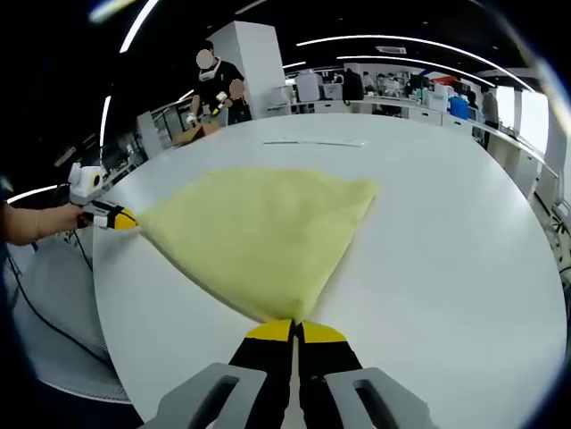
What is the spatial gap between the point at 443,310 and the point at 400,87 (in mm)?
5807

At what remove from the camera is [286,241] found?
168 mm

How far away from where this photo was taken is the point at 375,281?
13.1 cm

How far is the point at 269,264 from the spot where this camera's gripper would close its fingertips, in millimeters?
48

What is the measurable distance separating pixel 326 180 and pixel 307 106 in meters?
2.475

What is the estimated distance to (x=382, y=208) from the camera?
19.2 cm

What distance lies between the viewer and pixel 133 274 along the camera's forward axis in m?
0.185

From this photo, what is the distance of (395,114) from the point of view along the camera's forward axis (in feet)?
10.878

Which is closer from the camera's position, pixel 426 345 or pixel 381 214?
pixel 426 345

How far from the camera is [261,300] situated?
13.1 centimetres

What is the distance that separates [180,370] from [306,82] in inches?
106.11

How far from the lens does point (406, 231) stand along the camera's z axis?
0.160m

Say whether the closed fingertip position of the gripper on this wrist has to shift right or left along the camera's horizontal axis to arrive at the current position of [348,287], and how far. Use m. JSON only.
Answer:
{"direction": "right", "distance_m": 0.030}

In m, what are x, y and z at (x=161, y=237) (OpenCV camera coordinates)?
(-0.193, 0.009, 0.227)

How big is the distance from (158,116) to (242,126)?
208.52 inches

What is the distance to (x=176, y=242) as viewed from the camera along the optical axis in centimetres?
20.9

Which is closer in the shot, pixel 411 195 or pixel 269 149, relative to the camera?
pixel 411 195

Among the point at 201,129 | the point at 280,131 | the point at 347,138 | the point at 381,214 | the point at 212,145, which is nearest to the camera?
the point at 381,214

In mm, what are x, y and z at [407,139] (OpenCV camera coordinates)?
(307, -245, 399)

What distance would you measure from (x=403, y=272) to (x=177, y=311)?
0.652ft

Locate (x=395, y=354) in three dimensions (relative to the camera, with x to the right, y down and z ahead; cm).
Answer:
(6.5, 7.8, 8.8)

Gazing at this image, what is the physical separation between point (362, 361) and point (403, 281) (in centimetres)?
6.8

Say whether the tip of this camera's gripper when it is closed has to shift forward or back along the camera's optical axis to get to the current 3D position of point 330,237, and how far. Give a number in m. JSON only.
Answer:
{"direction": "forward", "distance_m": 0.036}

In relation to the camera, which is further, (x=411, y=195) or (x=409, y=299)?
(x=411, y=195)

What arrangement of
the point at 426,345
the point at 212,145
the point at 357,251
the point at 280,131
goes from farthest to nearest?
1. the point at 212,145
2. the point at 280,131
3. the point at 357,251
4. the point at 426,345

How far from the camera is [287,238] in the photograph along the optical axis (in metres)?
0.170

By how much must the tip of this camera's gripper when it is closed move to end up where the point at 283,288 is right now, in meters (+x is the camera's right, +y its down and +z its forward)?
(-0.019, -0.013, 0.007)
